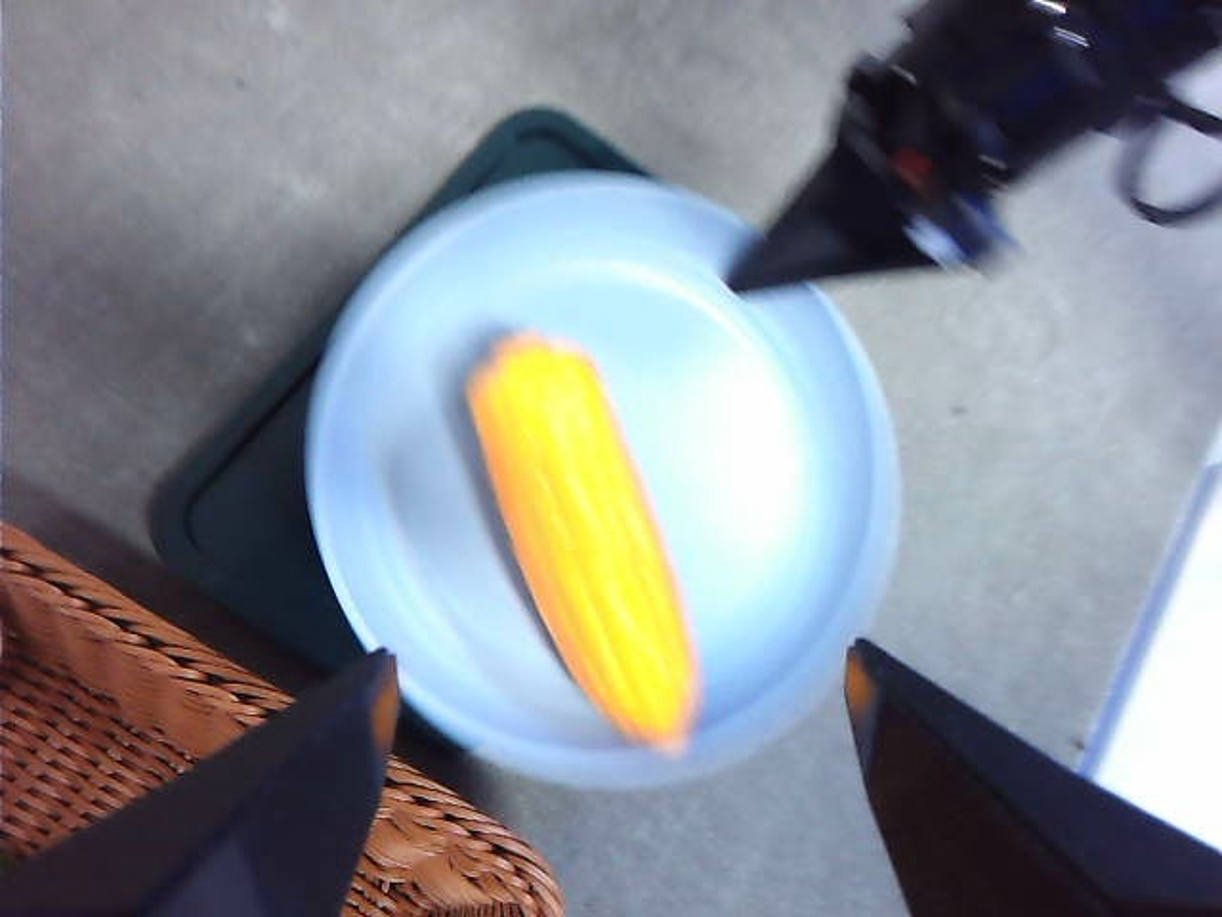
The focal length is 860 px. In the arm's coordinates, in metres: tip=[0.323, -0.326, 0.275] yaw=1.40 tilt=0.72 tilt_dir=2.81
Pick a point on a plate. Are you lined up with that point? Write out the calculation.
Plate: at (749, 400)
Where the gripper would land, going straight down: (546, 737)
Error right in the image ≈ 0.080 m
Error up in the image ≈ 0.135 m
Image right, in the arm's axes = (cos(yaw), sin(yaw)) = (cos(1.40), sin(1.40)) = (0.170, 0.985)
Image up, in the arm's axes = (-sin(yaw), cos(yaw)) = (-0.985, 0.170)
Move = error right × image right + error up × image up = 0.080 × (0.170, 0.985) + 0.135 × (-0.985, 0.170) = (-0.119, 0.102) m
New position = tip + move = (0.323, -0.326) + (-0.119, 0.102) = (0.204, -0.224) m
Length of the move = √((-0.119)² + 0.102²) = 0.157 m
Lined up (within 0.02 m)? 0.157 ≥ 0.02, so no
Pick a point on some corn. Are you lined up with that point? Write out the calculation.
Corn: at (566, 486)
Where the gripper would land, going straight down: (546, 737)
Error right in the image ≈ -0.001 m
Error up in the image ≈ 0.075 m
Image right, in the arm's axes = (cos(yaw), sin(yaw)) = (cos(1.40), sin(1.40)) = (0.170, 0.985)
Image up, in the arm's axes = (-sin(yaw), cos(yaw)) = (-0.985, 0.170)
Move = error right × image right + error up × image up = -0.001 × (0.170, 0.985) + 0.075 × (-0.985, 0.170) = (-0.074, 0.012) m
New position = tip + move = (0.323, -0.326) + (-0.074, 0.012) = (0.249, -0.314) m
Length of the move = √((-0.074)² + 0.012²) = 0.075 m
Lined up (within 0.02 m)? 0.075 ≥ 0.02, so no
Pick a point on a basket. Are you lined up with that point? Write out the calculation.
Basket: at (117, 698)
Where the gripper would land, going straight down: (546, 737)
Error right in the image ≈ -0.156 m
Error up in the image ≈ 0.013 m
Image right, in the arm's axes = (cos(yaw), sin(yaw)) = (cos(1.40), sin(1.40)) = (0.170, 0.985)
Image up, in the arm's axes = (-sin(yaw), cos(yaw)) = (-0.985, 0.170)
Move = error right × image right + error up × image up = -0.156 × (0.170, 0.985) + 0.013 × (-0.985, 0.170) = (-0.039, -0.151) m
New position = tip + move = (0.323, -0.326) + (-0.039, -0.151) = (0.284, -0.477) m
Length of the move = √((-0.039)² + (-0.151)²) = 0.156 m
Lined up (within 0.02 m)? 0.156 ≥ 0.02, so no
